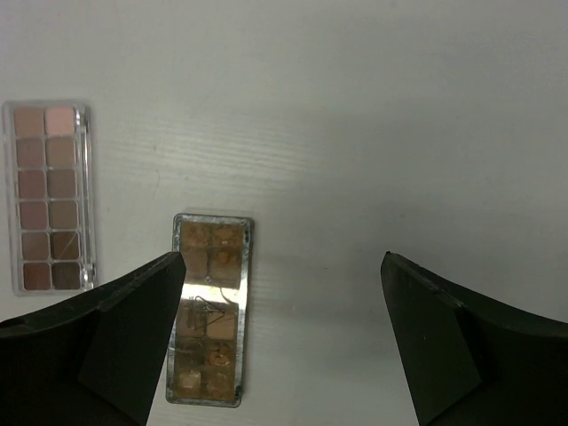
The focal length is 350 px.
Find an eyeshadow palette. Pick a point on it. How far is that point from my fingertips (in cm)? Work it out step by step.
Where the fingertips would meet: pixel (280, 260), depth ≈ 14.9 cm
Eyeshadow palette: pixel (46, 133), depth ≈ 23.5 cm
Ahead = object depth - fingertip depth = 23.5 - 14.9 = 8.6 cm
Right of the fingertips ≈ -15.9 cm
Down from the fingertips ≈ -7.4 cm
Total distance = √(ahead² + right² + down²) = √(8.6² + (-15.9)² + (-7.4)²) = 19.5 cm
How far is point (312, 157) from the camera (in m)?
0.238
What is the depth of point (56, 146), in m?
0.234
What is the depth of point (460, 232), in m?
0.241
